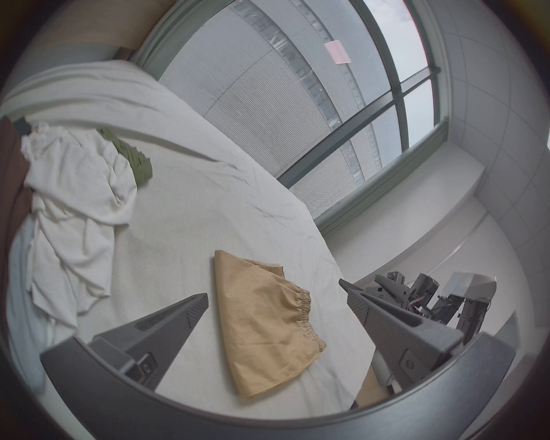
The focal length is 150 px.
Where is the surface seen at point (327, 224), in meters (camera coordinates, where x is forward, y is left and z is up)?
(1.857, -0.683, -0.048)

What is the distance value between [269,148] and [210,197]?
101.0cm

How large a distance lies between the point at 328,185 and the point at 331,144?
494mm

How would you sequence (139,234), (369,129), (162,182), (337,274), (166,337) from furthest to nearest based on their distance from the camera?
(369,129)
(337,274)
(162,182)
(139,234)
(166,337)

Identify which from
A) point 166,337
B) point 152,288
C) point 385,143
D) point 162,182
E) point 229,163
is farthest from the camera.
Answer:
point 385,143

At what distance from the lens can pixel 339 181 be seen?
5.254 ft

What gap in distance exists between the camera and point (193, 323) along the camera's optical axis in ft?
0.23

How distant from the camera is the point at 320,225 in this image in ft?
6.04

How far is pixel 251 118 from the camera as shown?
989 millimetres

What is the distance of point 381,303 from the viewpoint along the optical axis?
0.06 metres

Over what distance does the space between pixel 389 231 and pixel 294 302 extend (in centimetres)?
190.0

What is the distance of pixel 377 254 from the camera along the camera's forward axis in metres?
1.61

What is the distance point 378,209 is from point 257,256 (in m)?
2.01

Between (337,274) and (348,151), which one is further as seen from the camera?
(348,151)

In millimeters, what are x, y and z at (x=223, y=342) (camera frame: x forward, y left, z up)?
(186, 80, -192)

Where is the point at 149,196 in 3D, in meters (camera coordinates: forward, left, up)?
(0.232, 0.240, 0.047)

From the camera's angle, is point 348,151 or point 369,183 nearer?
point 348,151

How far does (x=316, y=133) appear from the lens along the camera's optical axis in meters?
1.22

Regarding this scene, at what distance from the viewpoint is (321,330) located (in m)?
0.39

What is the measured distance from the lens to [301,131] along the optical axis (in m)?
1.17

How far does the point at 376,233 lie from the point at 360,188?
624mm

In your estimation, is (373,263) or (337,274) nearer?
(337,274)

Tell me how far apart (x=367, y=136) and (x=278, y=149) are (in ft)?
3.19
